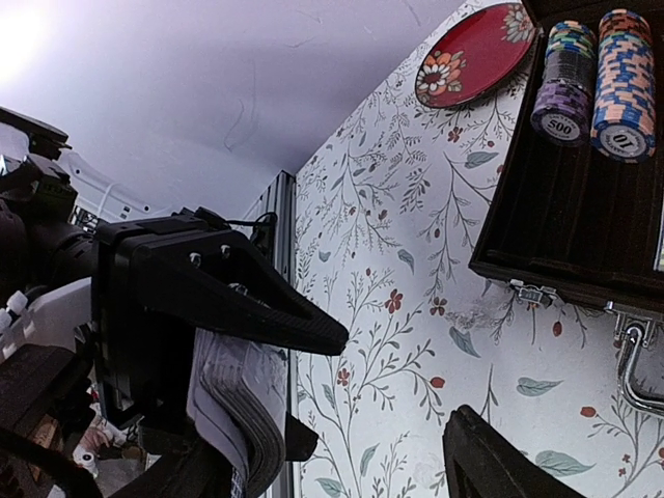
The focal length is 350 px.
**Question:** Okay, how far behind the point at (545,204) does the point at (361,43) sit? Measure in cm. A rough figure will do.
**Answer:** 31 centimetres.

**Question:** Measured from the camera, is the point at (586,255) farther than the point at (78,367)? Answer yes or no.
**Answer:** Yes.

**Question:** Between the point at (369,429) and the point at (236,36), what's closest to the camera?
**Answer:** The point at (369,429).

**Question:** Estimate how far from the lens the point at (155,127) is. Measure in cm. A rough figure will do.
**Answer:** 57 centimetres.

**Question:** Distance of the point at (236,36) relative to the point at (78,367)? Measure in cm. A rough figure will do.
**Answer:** 54 centimetres.

